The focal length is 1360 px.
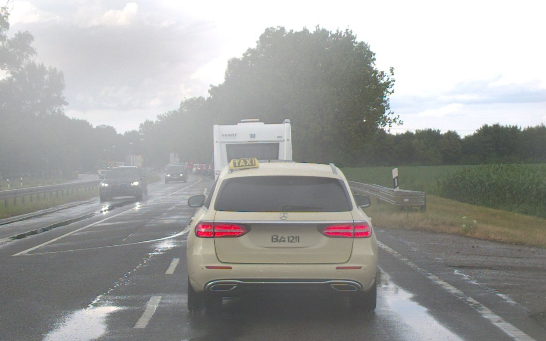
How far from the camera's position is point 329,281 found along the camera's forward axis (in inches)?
481

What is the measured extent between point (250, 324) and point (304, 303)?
1.72 feet

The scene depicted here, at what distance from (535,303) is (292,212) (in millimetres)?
3375

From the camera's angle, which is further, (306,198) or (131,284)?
(131,284)

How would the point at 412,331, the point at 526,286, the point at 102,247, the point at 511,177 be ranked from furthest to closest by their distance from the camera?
1. the point at 511,177
2. the point at 102,247
3. the point at 526,286
4. the point at 412,331

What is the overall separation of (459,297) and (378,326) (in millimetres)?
2811

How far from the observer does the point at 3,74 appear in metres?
61.9

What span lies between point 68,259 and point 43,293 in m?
5.88

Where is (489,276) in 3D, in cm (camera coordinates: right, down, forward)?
(279, 136, 1756)

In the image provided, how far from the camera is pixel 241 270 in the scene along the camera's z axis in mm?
12211

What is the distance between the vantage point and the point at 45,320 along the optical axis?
12870mm

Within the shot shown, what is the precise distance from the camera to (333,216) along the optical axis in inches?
486

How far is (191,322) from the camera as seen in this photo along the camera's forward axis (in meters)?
12.5

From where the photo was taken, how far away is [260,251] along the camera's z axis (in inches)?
483

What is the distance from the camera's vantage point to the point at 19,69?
62.7 metres

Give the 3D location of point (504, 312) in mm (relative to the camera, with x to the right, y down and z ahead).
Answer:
(2290, 1399, 13523)

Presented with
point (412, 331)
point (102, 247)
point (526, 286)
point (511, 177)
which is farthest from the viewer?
point (511, 177)

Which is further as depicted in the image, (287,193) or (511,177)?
(511,177)

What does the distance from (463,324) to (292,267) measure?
67.1 inches

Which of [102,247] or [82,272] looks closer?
[82,272]

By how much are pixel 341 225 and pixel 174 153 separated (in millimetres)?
1645

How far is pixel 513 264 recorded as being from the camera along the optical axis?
20090 millimetres

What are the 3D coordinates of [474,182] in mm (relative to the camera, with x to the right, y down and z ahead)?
(9840, 580, 66592)
